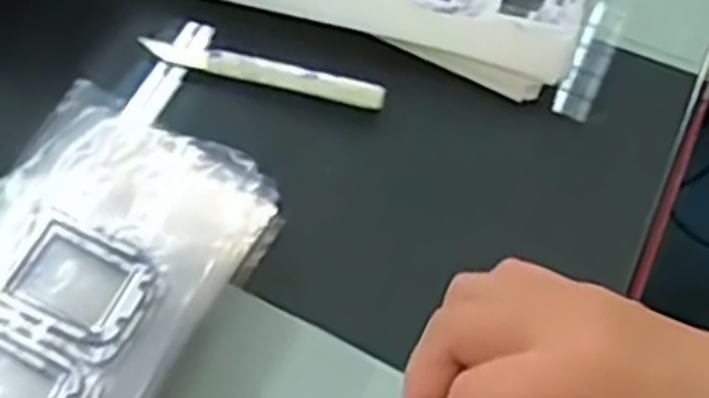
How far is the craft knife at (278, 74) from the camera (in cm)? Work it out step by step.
Edges: (139, 45), (384, 101)
Actual size parallel to the image plane ≈ 11.0 cm
Size in the image = √((384 − 139)² + (101 − 45)²) = 251 px
Focal length ≈ 970 px
Distance = focal length × actual size / size in the image = 970 × 11.0 / 251 = 42.5 cm
